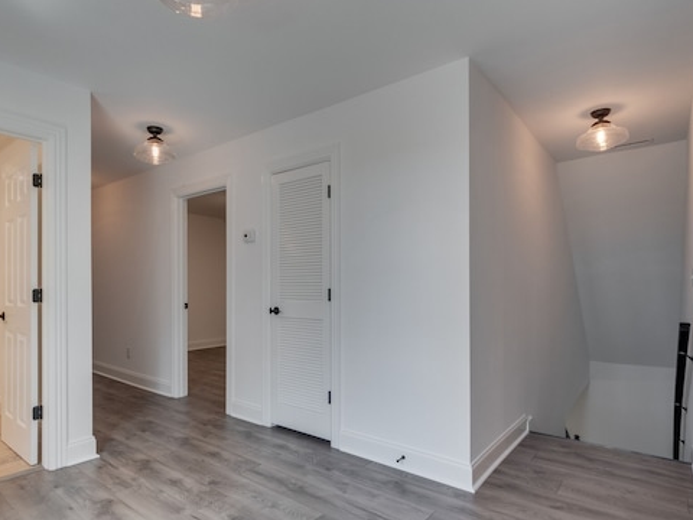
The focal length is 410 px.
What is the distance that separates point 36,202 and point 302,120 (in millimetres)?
1930

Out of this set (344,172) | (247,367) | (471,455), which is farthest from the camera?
(247,367)

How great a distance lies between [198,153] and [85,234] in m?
1.65

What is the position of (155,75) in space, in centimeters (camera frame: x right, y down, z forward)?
(-121, -115, 258)

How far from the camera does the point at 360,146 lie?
2.92 metres

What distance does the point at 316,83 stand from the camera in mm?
2742

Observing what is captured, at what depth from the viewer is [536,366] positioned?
3.75 metres

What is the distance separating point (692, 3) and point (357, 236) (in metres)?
2.01

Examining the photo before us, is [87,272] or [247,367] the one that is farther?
[247,367]

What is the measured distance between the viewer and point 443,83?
2.58m

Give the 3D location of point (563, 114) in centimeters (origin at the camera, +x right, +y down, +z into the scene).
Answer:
(166, -111, 336)

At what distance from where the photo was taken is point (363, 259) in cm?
286

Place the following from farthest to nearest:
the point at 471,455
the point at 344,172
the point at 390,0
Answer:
the point at 344,172 → the point at 471,455 → the point at 390,0

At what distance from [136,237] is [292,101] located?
277 centimetres

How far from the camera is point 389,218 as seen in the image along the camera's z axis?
2.76 meters

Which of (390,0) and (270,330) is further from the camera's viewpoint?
(270,330)

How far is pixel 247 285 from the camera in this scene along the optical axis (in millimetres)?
3604

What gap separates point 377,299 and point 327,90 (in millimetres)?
1453

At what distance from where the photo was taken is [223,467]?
2579mm

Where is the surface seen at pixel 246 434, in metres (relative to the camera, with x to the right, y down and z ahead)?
(-0.80, 1.38, 3.19)

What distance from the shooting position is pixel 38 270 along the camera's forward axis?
2555 mm

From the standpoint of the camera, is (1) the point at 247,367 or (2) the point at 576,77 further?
(1) the point at 247,367

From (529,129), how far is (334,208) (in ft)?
6.13
